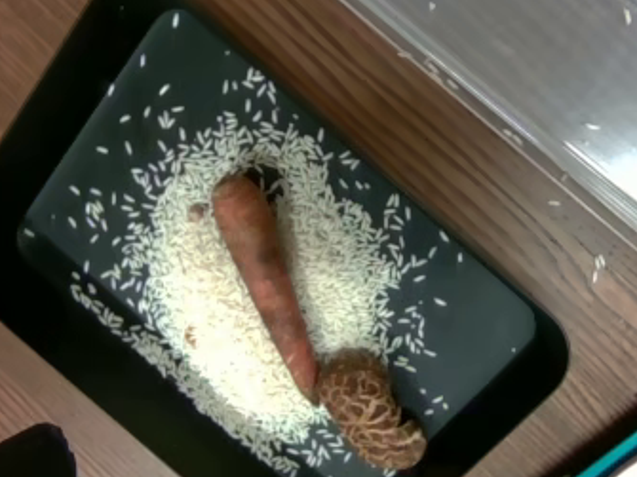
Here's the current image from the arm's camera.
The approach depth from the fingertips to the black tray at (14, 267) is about 0.23 m.
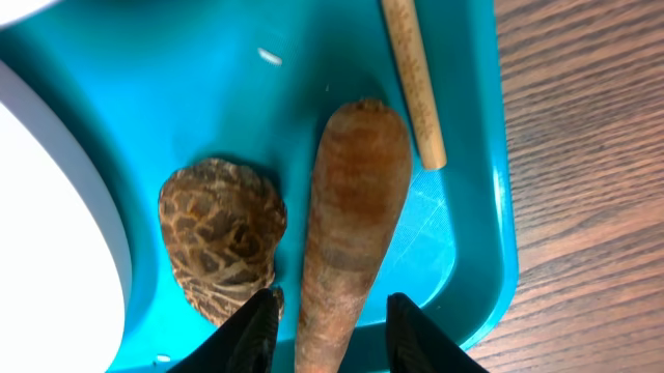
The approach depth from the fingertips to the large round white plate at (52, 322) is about 0.03 m.
